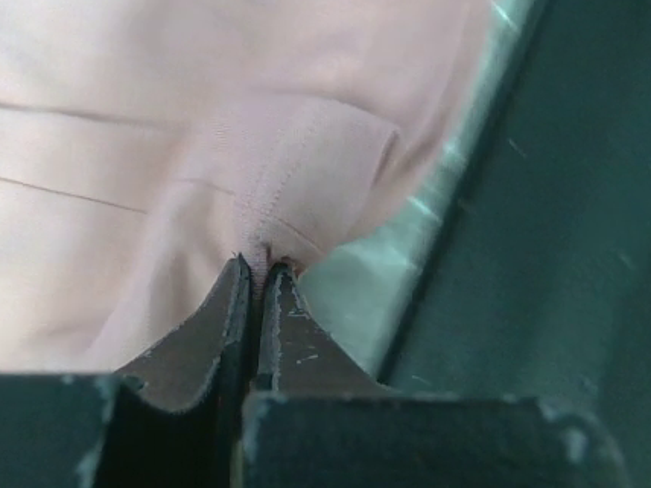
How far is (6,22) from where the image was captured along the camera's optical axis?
18.0cm

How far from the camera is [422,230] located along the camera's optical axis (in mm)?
199

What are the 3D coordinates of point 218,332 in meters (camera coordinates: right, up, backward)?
(-0.018, -0.014, -0.098)

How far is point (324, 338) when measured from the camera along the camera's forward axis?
9.8 centimetres

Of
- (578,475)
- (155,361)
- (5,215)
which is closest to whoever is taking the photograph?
(578,475)

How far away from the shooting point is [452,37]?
196 mm

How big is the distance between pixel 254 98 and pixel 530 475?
16.9cm

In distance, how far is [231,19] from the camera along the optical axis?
0.191m

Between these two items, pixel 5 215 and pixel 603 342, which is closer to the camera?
pixel 5 215

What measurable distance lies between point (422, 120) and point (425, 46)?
26 mm

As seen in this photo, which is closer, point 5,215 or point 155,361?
point 155,361

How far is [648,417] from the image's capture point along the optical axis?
0.205m

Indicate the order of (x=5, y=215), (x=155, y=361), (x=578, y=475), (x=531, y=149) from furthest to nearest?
(x=531, y=149) → (x=5, y=215) → (x=155, y=361) → (x=578, y=475)

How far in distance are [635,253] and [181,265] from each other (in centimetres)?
15.0

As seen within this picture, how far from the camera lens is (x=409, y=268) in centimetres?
19.8

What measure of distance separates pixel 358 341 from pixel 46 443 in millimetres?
167

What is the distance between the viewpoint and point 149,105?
187mm

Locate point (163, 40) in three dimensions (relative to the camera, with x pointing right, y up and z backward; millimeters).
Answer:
(-53, 67, -188)

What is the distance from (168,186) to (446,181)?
3.59 inches

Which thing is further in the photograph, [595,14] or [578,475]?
[595,14]

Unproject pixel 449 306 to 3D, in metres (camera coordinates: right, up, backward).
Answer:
(0.040, -0.020, -0.198)

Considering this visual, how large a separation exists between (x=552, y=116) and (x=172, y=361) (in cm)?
16.6

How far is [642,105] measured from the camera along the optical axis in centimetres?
20.9
